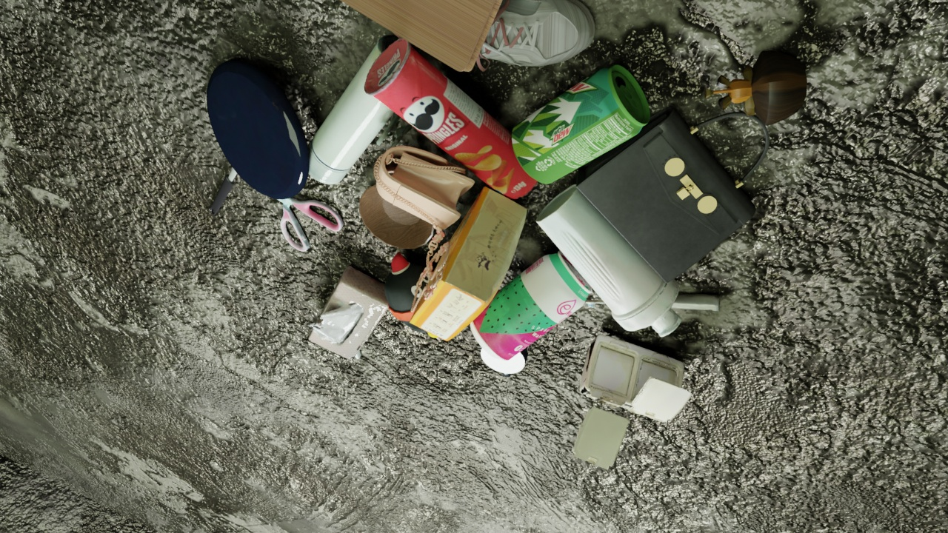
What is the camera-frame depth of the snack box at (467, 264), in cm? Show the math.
Opposite edges: (509, 199), (436, 339)
Actual span across the view ≈ 21.1 cm
Apparent span = sqrt((509 - 436)^2 + (339 - 199)^2) = 158 px
Focal length ≈ 680 px
Depth = focal length * actual span / apparent span = 680 * 21.1 / 158 = 90.8 cm
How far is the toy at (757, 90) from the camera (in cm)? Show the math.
Opposite edges: (706, 91), (806, 91)
Actual span across the view ≈ 10.4 cm
Apparent span = 806 - 706 = 100 px
Depth = focal length * actual span / apparent span = 680 * 10.4 / 100 = 70.7 cm
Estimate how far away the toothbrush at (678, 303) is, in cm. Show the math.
Opposite edges: (590, 297), (719, 304)
Actual span across the view ≈ 18.3 cm
Apparent span = sqrt((719 - 590)^2 + (304 - 297)^2) = 129 px
Depth = focal length * actual span / apparent span = 680 * 18.3 / 129 = 96.5 cm
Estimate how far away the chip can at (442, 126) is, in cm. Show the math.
Opposite edges: (376, 59), (536, 181)
Actual span across the view ≈ 23.7 cm
Apparent span = sqrt((536 - 376)^2 + (181 - 59)^2) = 201 px
Depth = focal length * actual span / apparent span = 680 * 23.7 / 201 = 80.2 cm
